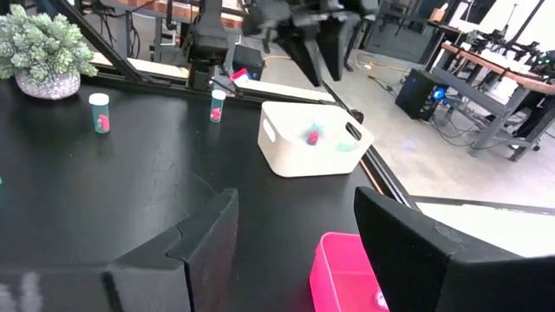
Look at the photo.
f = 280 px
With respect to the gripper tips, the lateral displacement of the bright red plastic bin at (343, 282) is 7.4 centimetres right.
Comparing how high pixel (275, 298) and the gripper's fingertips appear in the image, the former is lower.
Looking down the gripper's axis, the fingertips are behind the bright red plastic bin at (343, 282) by 17.7 centimetres.
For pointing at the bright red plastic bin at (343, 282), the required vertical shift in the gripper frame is down.
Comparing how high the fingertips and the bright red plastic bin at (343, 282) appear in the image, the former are higher.
